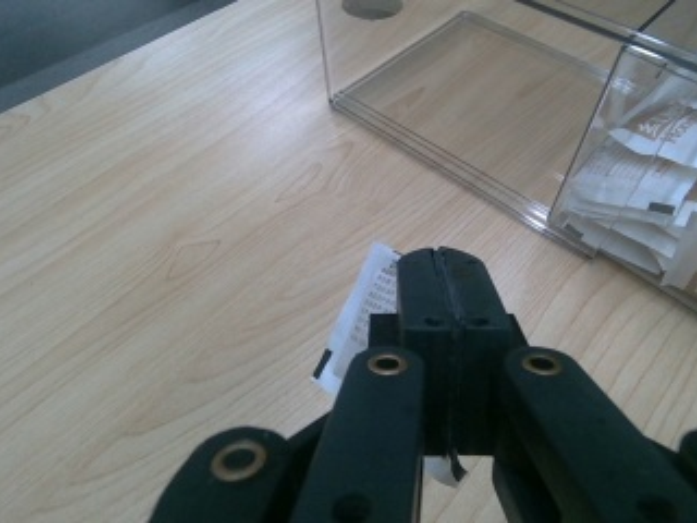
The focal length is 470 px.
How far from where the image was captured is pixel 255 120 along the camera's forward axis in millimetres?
301

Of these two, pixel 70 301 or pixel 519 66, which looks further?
pixel 519 66

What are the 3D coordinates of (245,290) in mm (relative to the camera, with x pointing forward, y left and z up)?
(229, 49, -14)

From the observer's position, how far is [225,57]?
1.117ft

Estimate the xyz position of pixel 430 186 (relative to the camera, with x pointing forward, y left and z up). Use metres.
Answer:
(0.262, -0.046, 0.042)

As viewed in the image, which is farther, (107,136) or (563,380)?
(107,136)

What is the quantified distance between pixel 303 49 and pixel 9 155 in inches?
7.75

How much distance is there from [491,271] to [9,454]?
8.52 inches

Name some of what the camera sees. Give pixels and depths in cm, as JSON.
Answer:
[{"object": "box wall", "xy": [582, 164], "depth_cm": 21.3}]

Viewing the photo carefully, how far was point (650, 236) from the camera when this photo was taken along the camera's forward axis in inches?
7.77

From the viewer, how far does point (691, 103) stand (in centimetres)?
21.0

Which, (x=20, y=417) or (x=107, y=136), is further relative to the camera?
(x=107, y=136)

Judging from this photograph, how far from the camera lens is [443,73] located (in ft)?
1.05

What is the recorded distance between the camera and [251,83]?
322 millimetres

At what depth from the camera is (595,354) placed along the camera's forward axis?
201 millimetres

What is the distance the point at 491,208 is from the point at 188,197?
0.544 feet

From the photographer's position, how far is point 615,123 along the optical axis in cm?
20.6

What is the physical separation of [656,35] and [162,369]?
230 mm
